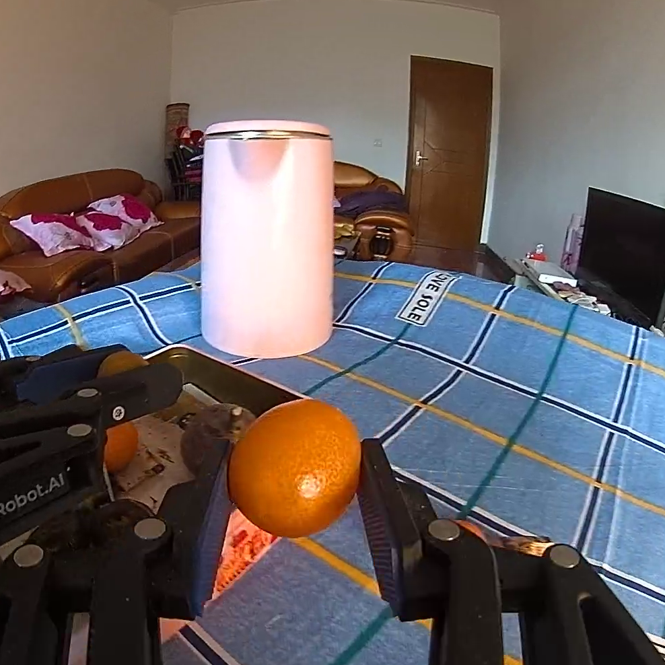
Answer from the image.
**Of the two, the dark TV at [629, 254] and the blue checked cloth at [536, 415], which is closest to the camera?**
Looks like the blue checked cloth.

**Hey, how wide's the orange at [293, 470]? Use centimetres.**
That'd be about 3.4 cm.

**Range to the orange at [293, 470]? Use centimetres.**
Approximately 10.0 cm.

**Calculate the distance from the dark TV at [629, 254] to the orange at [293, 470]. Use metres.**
approx 1.865 m

